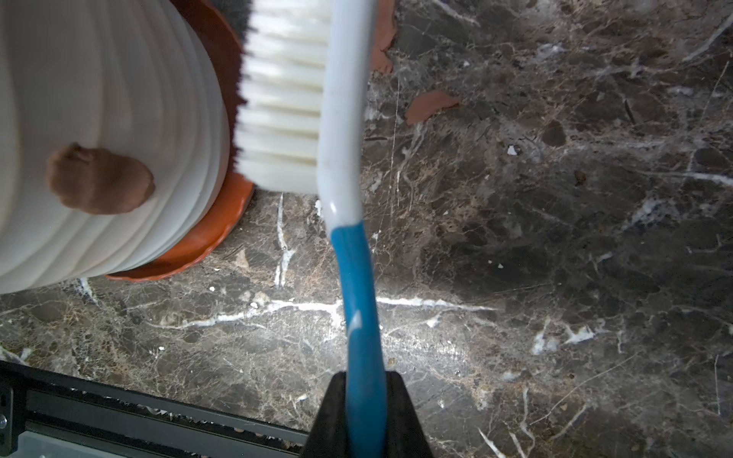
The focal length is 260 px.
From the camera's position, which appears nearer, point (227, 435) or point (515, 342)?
point (515, 342)

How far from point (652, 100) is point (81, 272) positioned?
374 millimetres

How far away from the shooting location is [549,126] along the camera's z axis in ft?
0.604

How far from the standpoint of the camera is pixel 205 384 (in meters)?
0.224

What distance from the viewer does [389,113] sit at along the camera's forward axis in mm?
197

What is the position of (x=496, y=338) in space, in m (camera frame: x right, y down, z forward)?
(0.101, 0.073, 0.194)

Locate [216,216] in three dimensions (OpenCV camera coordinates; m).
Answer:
(-0.115, -0.013, 0.202)

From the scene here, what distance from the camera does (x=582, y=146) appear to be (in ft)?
0.597

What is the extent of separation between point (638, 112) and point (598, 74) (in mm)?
37

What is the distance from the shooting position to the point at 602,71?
17.8cm

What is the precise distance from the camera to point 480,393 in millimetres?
196

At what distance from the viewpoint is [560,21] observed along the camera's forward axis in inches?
7.10

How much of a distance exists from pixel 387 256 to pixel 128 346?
9.70 inches

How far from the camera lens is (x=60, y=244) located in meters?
0.121

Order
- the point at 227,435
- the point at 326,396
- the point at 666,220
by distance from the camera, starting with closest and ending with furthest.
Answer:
1. the point at 326,396
2. the point at 666,220
3. the point at 227,435

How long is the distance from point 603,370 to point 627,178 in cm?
12.9

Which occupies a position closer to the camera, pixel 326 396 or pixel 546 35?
pixel 326 396

